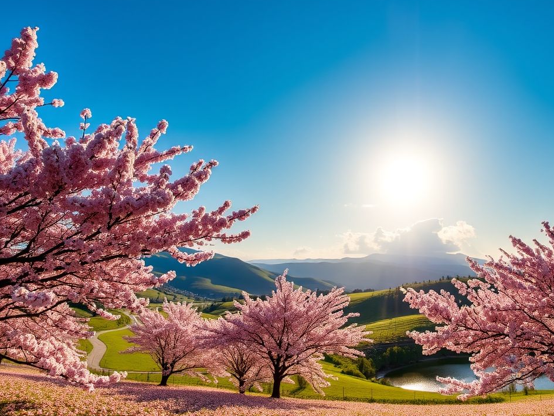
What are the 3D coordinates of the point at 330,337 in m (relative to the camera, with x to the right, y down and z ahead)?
(4.01, 9.24, 23.49)

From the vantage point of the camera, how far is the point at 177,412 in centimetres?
1438

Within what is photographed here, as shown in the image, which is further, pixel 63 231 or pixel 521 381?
pixel 521 381

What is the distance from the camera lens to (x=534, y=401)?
1058 inches

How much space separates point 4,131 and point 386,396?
137 feet

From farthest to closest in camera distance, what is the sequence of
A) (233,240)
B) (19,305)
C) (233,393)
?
(233,393) → (19,305) → (233,240)

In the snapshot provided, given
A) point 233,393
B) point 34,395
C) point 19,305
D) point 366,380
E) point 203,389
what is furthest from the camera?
point 366,380

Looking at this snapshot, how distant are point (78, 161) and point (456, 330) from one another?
1244 cm

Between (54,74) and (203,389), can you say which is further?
(203,389)

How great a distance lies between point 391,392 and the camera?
41430 mm

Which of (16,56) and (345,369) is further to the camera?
(345,369)

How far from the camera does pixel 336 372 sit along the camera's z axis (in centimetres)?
6286

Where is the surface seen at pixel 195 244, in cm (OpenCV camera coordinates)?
(-179, 94, 858)

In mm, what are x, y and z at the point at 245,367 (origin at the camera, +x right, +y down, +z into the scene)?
(-2594, 15234, 32638)

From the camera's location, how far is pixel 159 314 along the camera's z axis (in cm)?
3316

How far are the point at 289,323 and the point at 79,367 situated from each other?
16746 mm

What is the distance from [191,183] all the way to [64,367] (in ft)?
18.2

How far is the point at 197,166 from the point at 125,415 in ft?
33.3

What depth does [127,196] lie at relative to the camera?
24.5ft

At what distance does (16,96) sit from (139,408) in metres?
11.8

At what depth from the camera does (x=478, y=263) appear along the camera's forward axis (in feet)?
43.3

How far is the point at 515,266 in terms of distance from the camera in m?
13.0

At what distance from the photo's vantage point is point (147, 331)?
31671 mm
